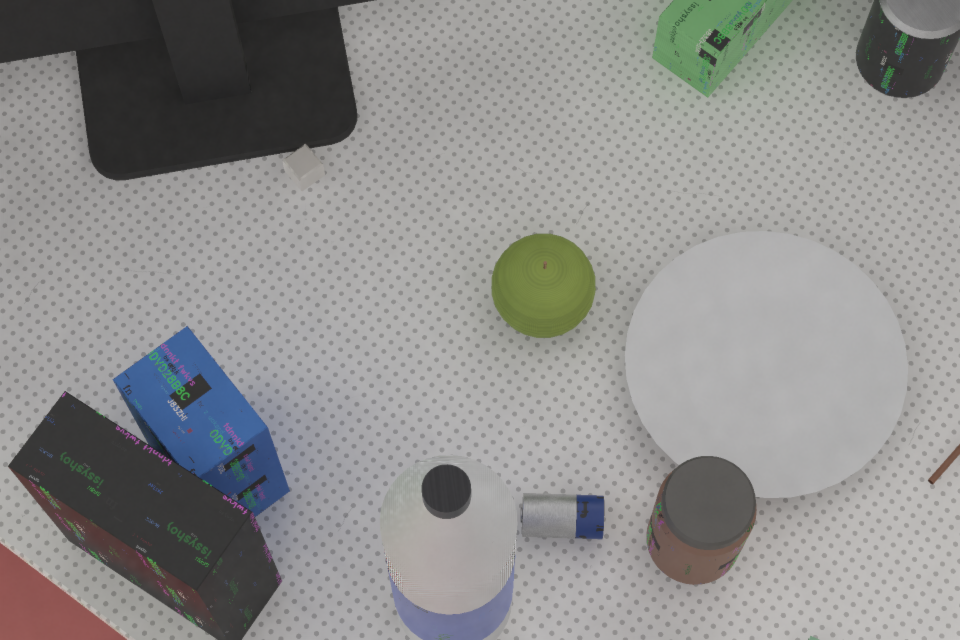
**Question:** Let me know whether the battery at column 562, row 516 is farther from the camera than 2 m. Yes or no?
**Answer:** no

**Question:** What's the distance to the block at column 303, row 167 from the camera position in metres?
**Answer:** 1.56

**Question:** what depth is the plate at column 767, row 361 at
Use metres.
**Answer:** 1.53

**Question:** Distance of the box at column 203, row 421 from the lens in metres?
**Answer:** 1.34

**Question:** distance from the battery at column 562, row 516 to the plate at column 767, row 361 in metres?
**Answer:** 0.21

